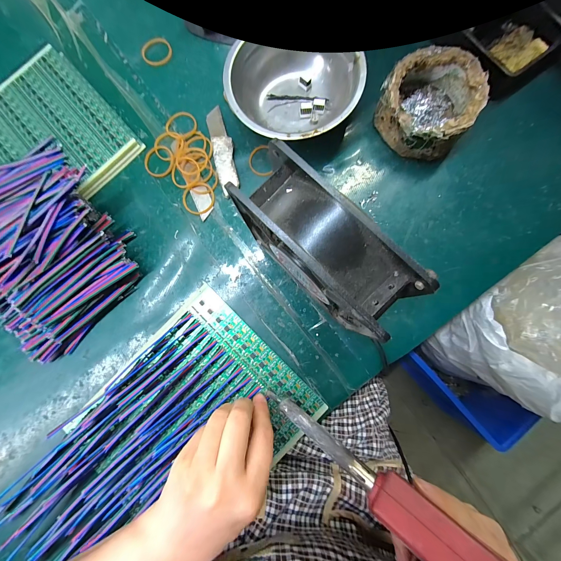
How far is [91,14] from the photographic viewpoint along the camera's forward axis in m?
0.296

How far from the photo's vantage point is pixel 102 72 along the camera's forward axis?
286 mm

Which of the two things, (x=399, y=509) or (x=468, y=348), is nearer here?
(x=399, y=509)

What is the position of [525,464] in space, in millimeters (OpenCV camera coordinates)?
(889, 667, 898)

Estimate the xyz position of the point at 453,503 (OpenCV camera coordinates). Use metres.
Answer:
(0.114, 0.147, 0.163)

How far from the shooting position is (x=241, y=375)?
0.772ft

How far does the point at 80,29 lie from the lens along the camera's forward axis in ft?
0.965

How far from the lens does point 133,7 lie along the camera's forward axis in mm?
294

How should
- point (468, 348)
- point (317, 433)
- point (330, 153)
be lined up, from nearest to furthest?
point (317, 433) < point (330, 153) < point (468, 348)

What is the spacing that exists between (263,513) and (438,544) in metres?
0.197

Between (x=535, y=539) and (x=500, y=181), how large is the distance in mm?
1387

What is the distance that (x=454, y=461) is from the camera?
89.1 cm

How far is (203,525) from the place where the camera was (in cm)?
15.4

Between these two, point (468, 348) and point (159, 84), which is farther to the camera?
point (468, 348)

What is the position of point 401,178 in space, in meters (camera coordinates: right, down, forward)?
(0.122, -0.102, 0.249)

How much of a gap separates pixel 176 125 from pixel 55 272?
0.192 metres

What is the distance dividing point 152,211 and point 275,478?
0.324m

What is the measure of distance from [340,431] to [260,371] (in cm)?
16.7

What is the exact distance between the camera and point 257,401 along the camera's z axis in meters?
0.221

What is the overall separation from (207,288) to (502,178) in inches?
12.20

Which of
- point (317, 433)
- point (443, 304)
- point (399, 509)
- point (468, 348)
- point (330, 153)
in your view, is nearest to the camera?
point (399, 509)

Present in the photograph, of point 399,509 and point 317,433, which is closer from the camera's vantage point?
point 399,509

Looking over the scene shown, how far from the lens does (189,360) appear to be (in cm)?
24.1
